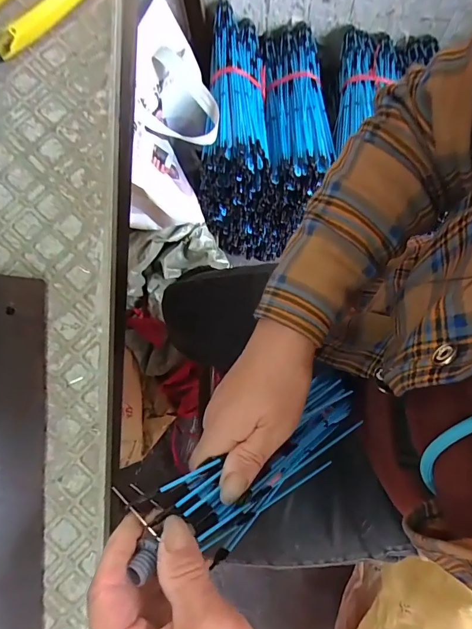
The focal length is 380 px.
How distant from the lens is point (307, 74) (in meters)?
0.74

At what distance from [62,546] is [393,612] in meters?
0.72

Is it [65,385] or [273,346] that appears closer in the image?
[273,346]

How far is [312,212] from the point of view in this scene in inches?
10.93

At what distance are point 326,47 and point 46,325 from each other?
0.83 m

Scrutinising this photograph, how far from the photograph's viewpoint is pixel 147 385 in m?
1.02

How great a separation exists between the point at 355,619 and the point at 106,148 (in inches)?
39.37

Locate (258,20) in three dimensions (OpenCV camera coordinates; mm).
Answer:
(61, -539, 806)

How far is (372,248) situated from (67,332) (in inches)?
8.77

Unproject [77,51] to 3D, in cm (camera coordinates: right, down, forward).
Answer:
(-10.8, -18.5, 33.1)

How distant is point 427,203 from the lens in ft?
0.88

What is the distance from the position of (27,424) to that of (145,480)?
31.84 inches

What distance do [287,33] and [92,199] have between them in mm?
667

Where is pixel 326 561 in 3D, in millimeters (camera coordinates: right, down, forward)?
(115, 308, 422)

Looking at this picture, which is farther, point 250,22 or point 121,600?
point 250,22

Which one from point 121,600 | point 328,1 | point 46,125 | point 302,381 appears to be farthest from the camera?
point 328,1

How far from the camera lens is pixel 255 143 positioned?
686 millimetres

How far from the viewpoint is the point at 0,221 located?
313 millimetres

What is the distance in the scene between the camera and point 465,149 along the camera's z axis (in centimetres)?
23.3

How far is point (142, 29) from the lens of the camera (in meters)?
0.66

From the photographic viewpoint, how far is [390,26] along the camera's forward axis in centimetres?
74.9

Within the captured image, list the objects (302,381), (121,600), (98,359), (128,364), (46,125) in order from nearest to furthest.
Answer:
1. (121,600)
2. (302,381)
3. (98,359)
4. (46,125)
5. (128,364)

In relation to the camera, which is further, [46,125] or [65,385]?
[46,125]
